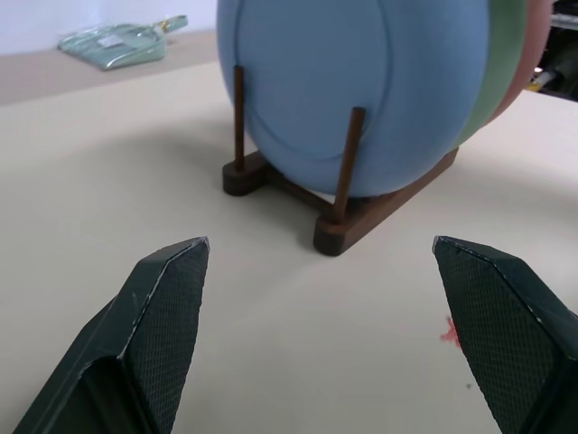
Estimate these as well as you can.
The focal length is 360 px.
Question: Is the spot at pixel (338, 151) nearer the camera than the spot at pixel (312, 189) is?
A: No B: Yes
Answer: B

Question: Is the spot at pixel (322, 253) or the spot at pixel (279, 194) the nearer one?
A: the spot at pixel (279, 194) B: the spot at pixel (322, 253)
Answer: B

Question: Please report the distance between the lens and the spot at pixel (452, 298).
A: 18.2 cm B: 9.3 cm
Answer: B

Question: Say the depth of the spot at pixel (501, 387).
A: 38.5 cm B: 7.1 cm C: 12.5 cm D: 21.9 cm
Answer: B

